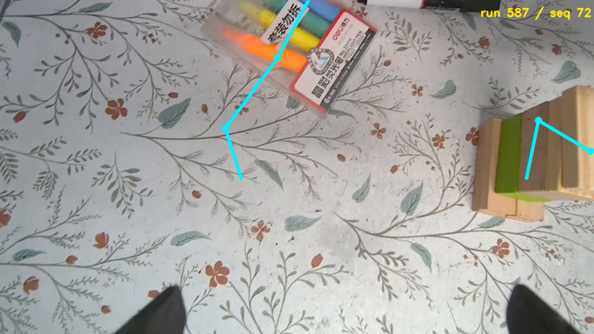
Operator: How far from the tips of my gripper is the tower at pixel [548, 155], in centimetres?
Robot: It measures 18.7 cm.
